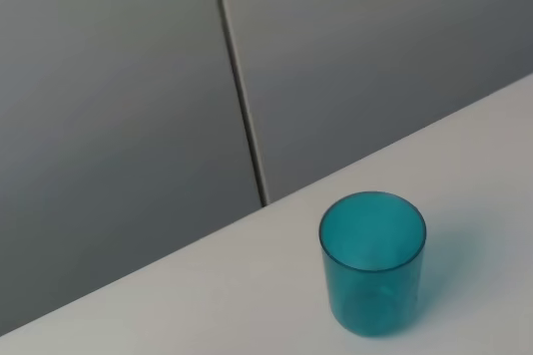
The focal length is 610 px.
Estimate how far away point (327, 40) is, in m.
0.641
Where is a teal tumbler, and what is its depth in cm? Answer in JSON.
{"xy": [372, 231], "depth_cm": 45.6}
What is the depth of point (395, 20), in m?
0.650
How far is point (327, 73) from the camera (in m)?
0.670
